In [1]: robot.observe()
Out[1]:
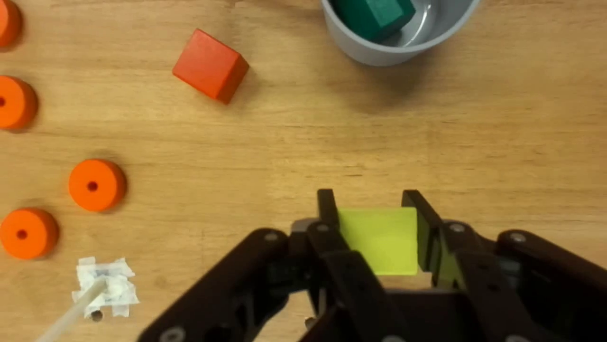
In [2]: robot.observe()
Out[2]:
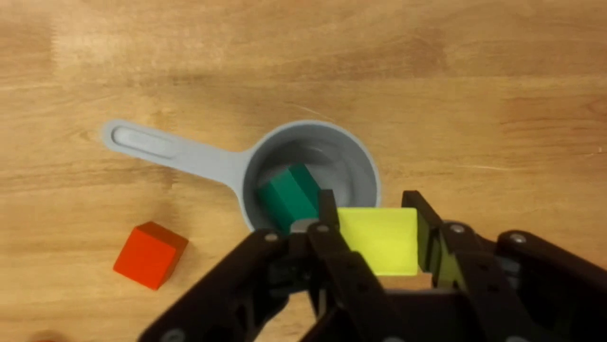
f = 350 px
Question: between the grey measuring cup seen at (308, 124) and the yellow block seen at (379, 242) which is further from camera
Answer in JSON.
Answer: {"value": "grey measuring cup"}

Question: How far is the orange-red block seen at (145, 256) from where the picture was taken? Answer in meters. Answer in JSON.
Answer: {"value_m": 0.231}

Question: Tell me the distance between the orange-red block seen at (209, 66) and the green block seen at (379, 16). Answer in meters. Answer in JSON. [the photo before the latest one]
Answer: {"value_m": 0.105}

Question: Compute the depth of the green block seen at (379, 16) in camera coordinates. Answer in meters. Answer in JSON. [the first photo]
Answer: {"value_m": 0.196}

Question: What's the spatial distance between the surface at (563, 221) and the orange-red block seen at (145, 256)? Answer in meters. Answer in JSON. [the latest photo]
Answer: {"value_m": 0.321}

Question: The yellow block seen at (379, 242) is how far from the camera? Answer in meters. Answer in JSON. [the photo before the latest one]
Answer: {"value_m": 0.146}

